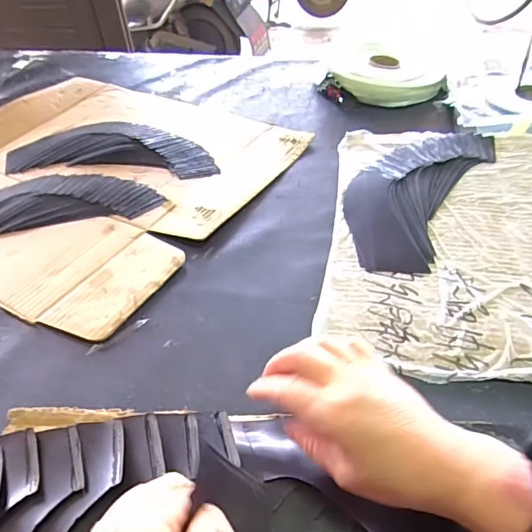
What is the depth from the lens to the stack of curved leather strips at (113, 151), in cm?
64.7
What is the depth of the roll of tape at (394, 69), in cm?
72.2
